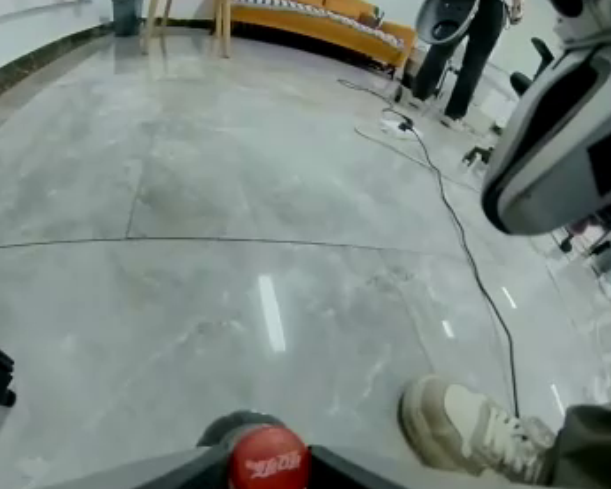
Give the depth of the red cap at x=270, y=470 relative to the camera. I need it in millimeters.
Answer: 79
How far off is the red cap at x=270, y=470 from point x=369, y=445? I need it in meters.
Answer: 0.224
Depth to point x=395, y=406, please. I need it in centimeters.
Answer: 28.5
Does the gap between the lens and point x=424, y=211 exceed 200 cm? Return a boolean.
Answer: false
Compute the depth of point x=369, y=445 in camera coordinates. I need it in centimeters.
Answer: 23.9
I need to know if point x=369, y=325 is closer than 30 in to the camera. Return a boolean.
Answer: true
